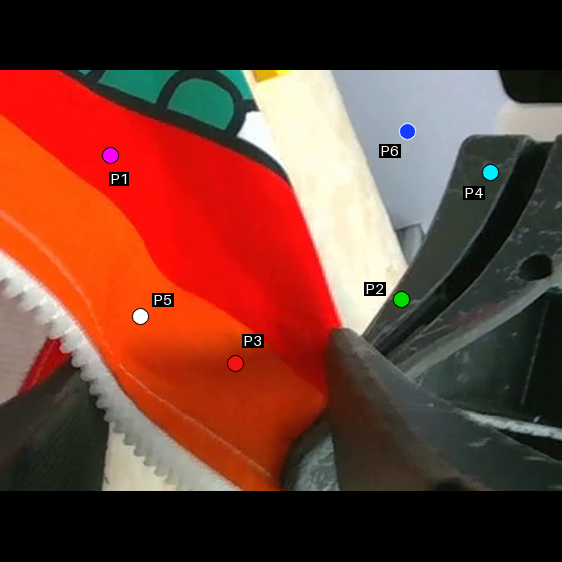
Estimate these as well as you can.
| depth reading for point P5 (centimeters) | 13 |
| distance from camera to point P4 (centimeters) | 19 |
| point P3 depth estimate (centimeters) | 14 |
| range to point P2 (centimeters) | 18 |
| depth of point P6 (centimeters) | 54 |
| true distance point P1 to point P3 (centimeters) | 5 |
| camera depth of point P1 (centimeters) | 13 |
